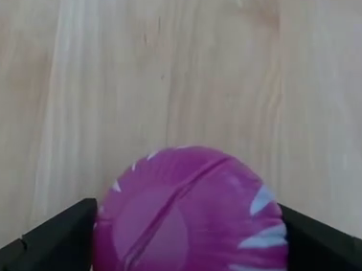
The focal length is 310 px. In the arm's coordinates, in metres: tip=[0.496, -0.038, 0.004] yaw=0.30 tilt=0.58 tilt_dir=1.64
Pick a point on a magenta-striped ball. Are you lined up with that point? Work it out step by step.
Magenta-striped ball: at (187, 239)
Where the gripper would land: (177, 214)
Offset right in the picture ≈ -0.006 m (measured parallel to the ground, though from here the point appears right of the landing spot)
Offset up in the picture ≈ -0.008 m
Picture right, in the arm's axes = (cos(yaw), sin(yaw)) = (cos(0.30), sin(0.30)) = (0.955, 0.296)
Picture up, in the arm's axes = (-sin(yaw), cos(yaw)) = (-0.296, 0.955)
Move = offset right × picture right + offset up × picture up = -0.006 × (0.955, 0.296) + (-0.008) × (-0.296, 0.955) = (-0.003, -0.009) m
New position = tip + move = (0.496, -0.038) + (-0.003, -0.009) = (0.493, -0.047) m
Distance to move = √((-0.003)² + (-0.009)²) = 0.009 m
Lined up (within 0.02 m)? 0.009 < 0.02, so yes
